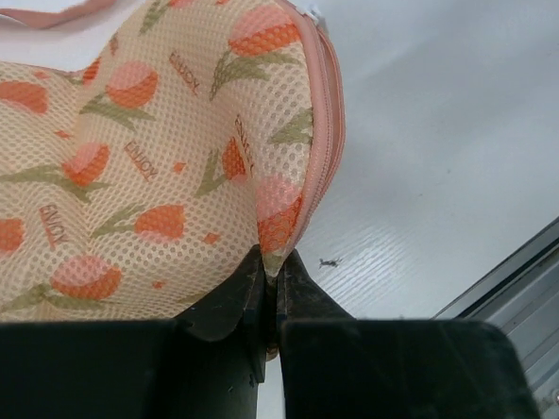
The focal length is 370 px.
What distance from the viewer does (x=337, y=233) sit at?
0.793 ft

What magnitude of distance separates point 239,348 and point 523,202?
0.30 meters

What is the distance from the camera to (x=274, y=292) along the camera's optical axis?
10.1cm

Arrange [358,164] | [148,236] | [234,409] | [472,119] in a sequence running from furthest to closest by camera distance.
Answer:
[472,119] → [358,164] → [148,236] → [234,409]

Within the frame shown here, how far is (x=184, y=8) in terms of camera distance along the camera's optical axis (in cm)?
14.3

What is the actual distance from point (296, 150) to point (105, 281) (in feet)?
0.36

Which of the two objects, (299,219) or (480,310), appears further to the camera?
(480,310)

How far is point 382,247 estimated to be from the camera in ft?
0.81

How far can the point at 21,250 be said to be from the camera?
16.5cm

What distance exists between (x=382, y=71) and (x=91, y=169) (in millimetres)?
205

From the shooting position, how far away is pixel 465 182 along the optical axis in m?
0.27

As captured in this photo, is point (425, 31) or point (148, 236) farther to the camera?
point (425, 31)

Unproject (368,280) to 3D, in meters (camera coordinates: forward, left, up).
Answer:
(0.242, -0.059, -0.047)

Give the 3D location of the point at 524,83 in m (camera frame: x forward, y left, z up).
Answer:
(0.297, -0.202, 0.104)

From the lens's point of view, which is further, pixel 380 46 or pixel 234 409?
pixel 380 46

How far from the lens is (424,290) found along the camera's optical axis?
250 mm

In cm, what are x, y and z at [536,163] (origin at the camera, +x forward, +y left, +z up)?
(28.8, -20.6, 3.7)

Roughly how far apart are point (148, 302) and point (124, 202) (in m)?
0.05

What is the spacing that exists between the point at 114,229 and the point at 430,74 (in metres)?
0.24

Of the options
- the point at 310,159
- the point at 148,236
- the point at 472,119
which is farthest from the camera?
the point at 472,119

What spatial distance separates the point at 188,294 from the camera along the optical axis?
6.15 inches

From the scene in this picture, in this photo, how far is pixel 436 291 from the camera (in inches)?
9.92

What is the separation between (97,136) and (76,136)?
0.02m
